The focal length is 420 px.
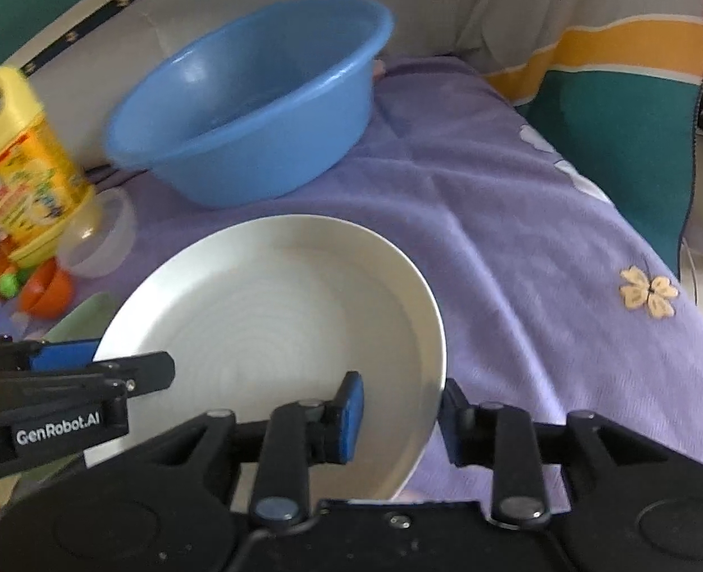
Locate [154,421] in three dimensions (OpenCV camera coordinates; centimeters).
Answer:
(-9.2, 6.1, 17.1)

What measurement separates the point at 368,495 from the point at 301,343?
0.08m

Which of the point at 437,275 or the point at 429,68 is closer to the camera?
the point at 437,275

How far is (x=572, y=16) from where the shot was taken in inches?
13.03

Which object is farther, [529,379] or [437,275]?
[437,275]

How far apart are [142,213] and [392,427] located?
1.189ft

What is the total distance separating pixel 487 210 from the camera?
264 mm

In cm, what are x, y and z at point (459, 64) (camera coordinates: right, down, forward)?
(11.2, -24.4, 40.2)

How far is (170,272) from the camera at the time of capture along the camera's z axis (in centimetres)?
21.1

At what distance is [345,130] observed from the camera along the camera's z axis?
1.041 ft

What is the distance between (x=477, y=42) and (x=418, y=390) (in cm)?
43.4

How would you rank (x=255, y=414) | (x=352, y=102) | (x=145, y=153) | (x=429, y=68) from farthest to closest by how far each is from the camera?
(x=429, y=68) > (x=352, y=102) > (x=145, y=153) > (x=255, y=414)

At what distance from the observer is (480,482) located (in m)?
0.16

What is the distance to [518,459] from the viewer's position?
0.07 m

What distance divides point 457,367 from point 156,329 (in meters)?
0.16

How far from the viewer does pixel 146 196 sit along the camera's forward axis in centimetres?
41.1

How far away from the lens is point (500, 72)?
0.42 meters

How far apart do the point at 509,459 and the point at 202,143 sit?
0.799ft

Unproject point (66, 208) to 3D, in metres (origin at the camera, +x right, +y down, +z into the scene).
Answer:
(-0.314, -0.083, 0.374)

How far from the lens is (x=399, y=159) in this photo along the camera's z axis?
323 millimetres

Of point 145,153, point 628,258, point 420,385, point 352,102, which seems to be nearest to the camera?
point 420,385

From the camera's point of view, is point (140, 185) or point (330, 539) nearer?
point (330, 539)

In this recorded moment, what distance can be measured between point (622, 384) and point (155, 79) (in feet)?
1.58
